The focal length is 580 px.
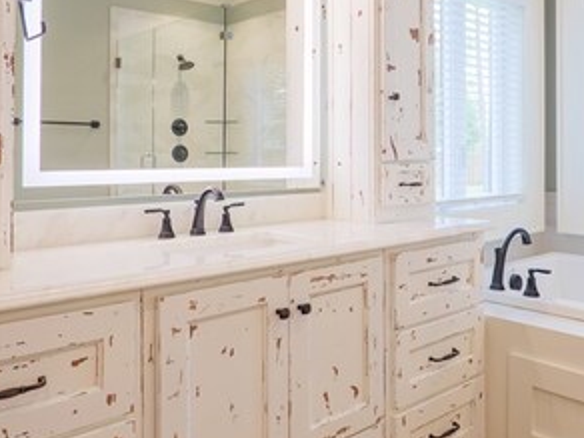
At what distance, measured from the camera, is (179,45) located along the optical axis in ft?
6.13

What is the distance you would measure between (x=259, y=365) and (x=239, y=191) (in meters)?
0.72

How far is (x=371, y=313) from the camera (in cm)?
174

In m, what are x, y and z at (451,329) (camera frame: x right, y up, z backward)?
(0.56, -0.38, -2.01)

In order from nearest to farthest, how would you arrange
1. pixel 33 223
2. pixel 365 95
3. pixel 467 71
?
pixel 33 223 < pixel 365 95 < pixel 467 71

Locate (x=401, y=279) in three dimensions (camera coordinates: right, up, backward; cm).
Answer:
(35, -18, -182)

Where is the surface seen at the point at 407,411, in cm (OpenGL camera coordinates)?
(38, -60, -189)

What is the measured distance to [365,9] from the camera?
2027mm

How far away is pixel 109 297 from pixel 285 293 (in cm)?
45

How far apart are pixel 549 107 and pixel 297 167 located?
6.04ft

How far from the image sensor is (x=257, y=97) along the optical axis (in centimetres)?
205

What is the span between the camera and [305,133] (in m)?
2.17

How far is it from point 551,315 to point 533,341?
163 millimetres

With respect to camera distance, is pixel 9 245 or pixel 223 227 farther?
pixel 223 227

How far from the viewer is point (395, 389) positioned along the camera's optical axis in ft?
6.07

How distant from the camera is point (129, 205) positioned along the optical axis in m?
1.81

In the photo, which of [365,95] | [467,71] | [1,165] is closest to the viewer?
[1,165]

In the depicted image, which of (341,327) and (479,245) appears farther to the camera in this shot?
(479,245)

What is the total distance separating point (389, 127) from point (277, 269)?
85 centimetres

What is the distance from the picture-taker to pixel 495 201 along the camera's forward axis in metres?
2.91

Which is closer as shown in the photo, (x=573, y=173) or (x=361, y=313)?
(x=361, y=313)

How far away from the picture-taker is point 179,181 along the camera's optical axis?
1903 mm

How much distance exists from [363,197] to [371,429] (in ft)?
2.55
